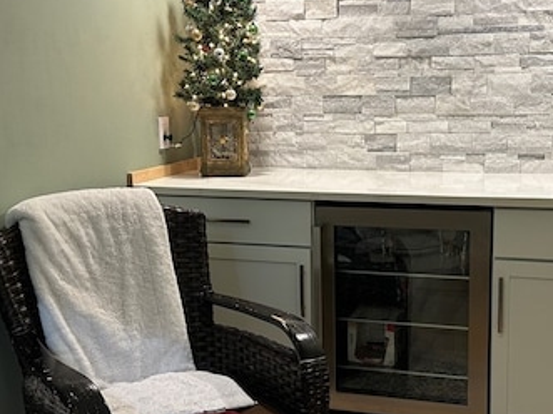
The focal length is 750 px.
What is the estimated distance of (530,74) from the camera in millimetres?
2597

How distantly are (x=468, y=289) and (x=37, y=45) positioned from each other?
1455mm

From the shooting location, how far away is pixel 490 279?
225 centimetres

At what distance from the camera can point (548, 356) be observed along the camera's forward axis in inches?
88.0

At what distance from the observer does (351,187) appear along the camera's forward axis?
240 cm

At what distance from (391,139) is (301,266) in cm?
68

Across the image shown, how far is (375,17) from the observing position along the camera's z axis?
9.03 ft

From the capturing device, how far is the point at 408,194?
2.27 meters

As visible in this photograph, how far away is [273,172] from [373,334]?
740 millimetres

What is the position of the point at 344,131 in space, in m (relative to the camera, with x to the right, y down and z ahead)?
(0.26, -0.29, 2.86)

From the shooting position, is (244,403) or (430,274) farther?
(430,274)

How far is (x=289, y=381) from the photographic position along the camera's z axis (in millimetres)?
1893

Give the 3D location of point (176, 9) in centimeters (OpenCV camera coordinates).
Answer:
(-37, -73, 283)

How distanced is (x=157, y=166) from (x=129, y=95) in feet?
0.98

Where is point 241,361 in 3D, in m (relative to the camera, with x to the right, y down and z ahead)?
(-0.10, 0.43, 2.09)

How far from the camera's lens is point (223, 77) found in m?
2.62

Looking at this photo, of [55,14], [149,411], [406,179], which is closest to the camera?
[149,411]

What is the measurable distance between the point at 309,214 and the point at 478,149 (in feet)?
2.42

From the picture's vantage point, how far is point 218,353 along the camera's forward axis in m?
2.16

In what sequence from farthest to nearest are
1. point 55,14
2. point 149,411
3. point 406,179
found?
point 406,179 → point 55,14 → point 149,411

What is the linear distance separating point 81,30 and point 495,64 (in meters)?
1.40

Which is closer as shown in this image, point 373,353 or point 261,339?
point 261,339
